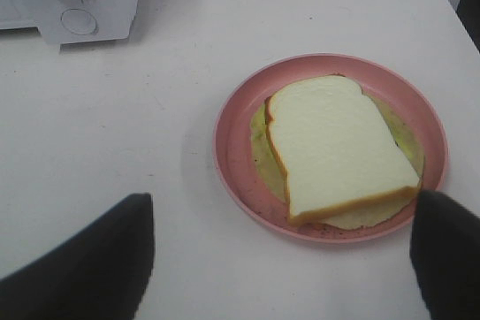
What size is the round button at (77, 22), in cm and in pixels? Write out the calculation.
True size ≈ 3.5 cm
Endpoints: (62, 22), (95, 22)
Size in the image = 95 − 62 = 33 px
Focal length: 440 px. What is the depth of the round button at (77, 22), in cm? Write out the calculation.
Distance = focal length × true size / size in the image = 440 × 3.5 / 33 = 46.7 cm
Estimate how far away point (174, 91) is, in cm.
48.0
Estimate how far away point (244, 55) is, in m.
0.52
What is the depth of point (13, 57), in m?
0.52
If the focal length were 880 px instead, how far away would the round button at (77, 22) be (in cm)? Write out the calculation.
Distance = focal length × true size / size in the image = 880 × 3.5 / 33 = 93.3 cm
